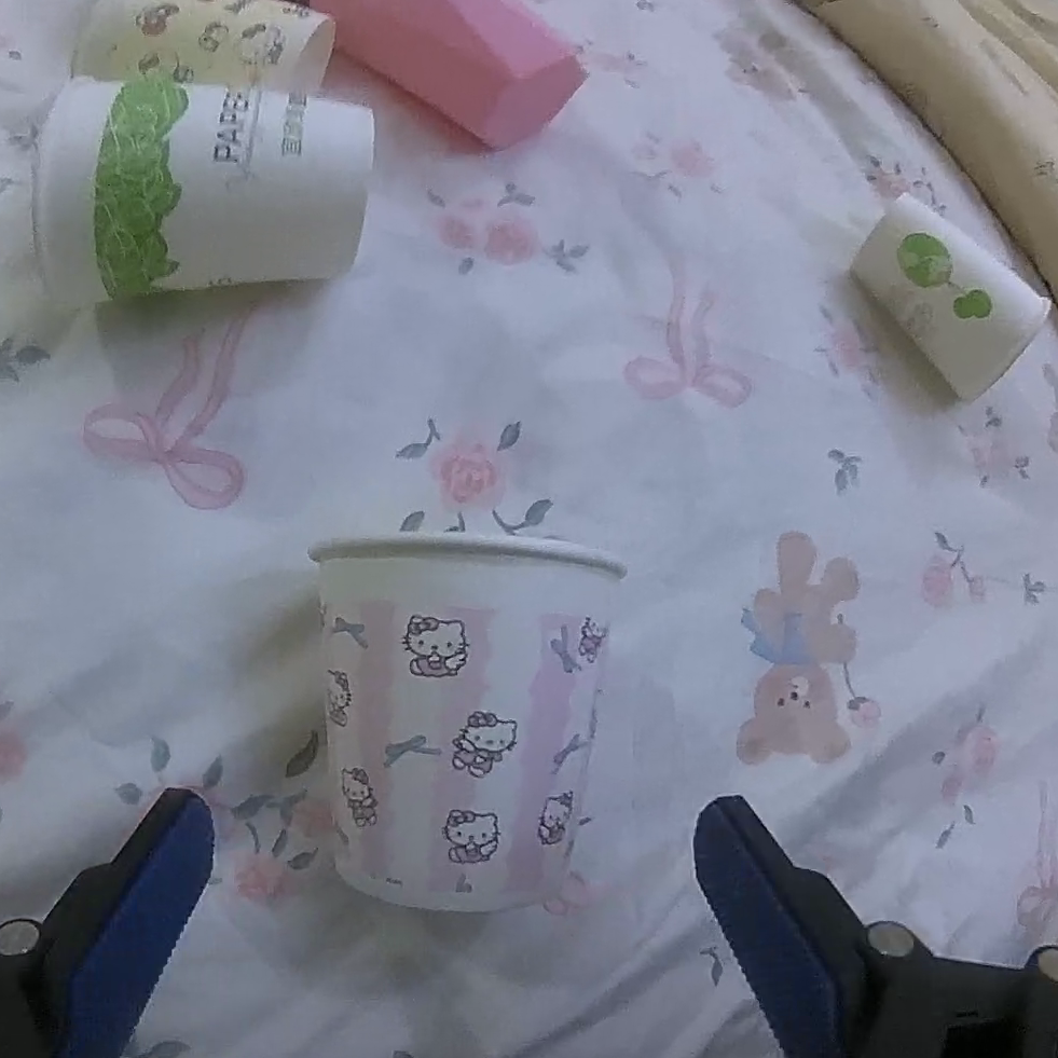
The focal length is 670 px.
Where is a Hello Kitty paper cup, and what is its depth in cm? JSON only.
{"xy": [462, 651], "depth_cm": 11.5}
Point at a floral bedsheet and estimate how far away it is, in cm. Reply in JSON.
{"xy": [7, 593], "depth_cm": 14.4}
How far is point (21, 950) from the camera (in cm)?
6.4
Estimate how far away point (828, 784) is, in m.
0.180
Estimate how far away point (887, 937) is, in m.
0.067
